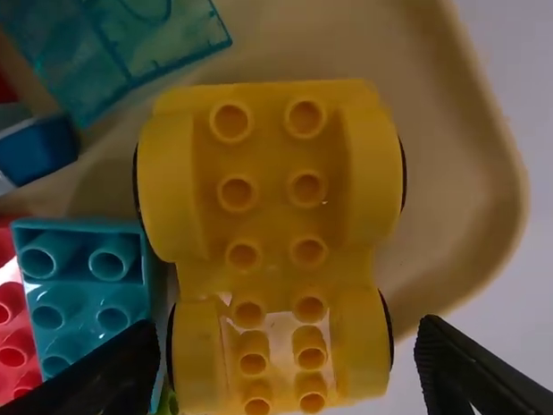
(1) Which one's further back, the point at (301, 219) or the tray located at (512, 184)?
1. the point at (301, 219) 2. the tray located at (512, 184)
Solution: 2. the tray located at (512, 184)
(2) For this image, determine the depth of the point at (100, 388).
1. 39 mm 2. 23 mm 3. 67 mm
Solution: 3. 67 mm
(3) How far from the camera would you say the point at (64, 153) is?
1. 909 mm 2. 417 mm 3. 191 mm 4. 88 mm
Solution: 4. 88 mm
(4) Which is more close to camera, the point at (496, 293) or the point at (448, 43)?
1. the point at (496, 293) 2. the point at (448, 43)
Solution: 2. the point at (448, 43)
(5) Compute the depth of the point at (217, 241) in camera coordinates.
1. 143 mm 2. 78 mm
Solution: 2. 78 mm
